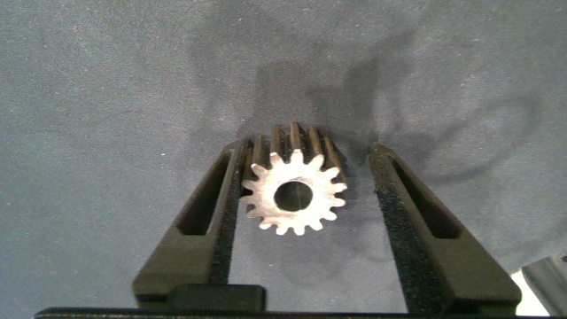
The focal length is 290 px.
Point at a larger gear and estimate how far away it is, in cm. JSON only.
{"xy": [310, 198], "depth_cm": 11.9}
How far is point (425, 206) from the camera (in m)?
0.091
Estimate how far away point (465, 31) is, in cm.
10.7
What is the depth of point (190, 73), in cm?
11.3
